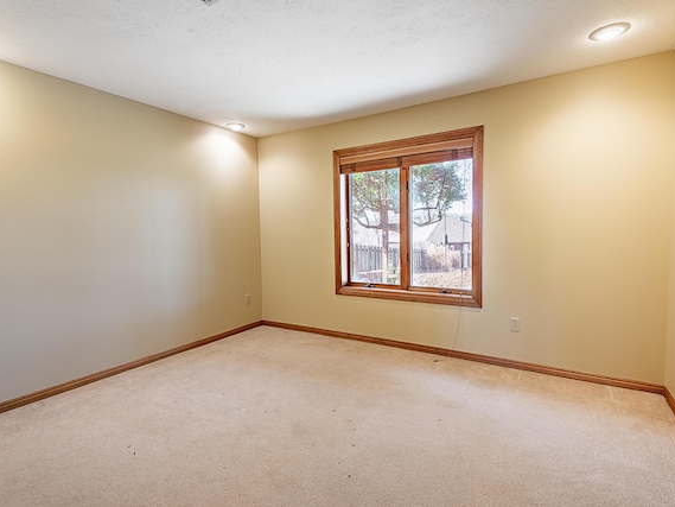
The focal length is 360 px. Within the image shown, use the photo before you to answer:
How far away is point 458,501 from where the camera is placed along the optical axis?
160 cm

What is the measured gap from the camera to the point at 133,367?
3.26m

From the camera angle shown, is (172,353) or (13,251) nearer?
(13,251)

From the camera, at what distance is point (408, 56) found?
255cm

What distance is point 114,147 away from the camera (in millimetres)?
3128

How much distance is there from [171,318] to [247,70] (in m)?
2.44

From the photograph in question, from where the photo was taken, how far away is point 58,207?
2787mm

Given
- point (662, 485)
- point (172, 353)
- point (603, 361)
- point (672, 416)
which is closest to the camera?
point (662, 485)

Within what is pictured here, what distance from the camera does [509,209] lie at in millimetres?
3123

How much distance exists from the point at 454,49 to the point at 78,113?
291 cm

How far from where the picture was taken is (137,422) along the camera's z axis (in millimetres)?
2320

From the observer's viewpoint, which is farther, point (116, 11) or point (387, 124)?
point (387, 124)

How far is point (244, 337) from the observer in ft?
13.7

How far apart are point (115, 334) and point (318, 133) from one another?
289 centimetres

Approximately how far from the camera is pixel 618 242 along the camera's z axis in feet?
8.88

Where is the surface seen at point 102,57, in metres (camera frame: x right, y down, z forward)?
(-1.61, -1.34, 2.48)

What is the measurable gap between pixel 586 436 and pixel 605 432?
137mm

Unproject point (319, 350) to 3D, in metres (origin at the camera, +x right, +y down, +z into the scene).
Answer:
(-0.18, 1.00, 3.70)

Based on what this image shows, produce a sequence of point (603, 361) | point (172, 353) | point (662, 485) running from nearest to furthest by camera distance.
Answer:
point (662, 485) < point (603, 361) < point (172, 353)

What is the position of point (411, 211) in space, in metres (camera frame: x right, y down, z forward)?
(0.77, -0.43, 3.77)

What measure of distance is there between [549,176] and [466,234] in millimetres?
833

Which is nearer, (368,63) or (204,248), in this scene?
(368,63)

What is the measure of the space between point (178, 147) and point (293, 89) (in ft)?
4.61
